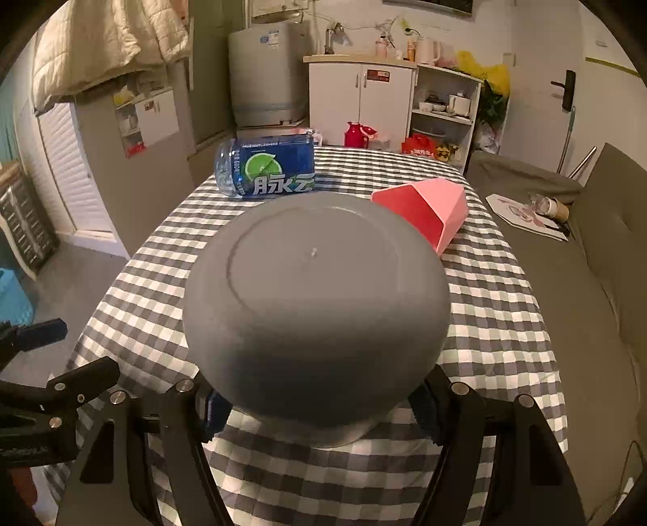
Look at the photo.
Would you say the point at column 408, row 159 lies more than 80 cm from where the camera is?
No
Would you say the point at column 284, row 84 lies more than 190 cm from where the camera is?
No
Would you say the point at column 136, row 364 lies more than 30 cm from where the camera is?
No
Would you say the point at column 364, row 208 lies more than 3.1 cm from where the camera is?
Yes
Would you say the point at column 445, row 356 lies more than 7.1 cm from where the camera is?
Yes
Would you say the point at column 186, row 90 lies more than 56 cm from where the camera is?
Yes
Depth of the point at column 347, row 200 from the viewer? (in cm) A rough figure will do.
7 cm
